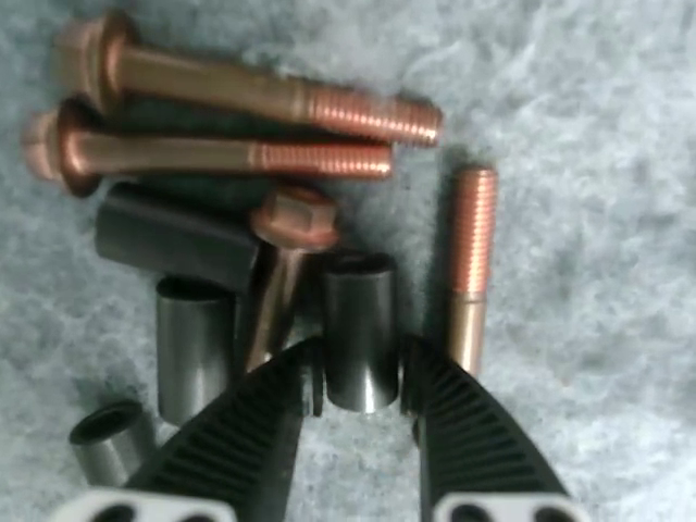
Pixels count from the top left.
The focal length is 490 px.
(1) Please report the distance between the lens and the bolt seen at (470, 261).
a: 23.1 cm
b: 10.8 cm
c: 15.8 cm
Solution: b
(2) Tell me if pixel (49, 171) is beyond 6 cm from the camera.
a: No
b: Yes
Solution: b
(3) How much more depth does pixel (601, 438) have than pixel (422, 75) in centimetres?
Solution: 2.6 cm
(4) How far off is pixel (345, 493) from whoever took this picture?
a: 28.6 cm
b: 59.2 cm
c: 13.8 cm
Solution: c
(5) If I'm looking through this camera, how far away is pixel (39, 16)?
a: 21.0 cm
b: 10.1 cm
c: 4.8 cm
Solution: b
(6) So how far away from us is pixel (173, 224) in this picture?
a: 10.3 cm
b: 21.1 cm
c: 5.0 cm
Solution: a
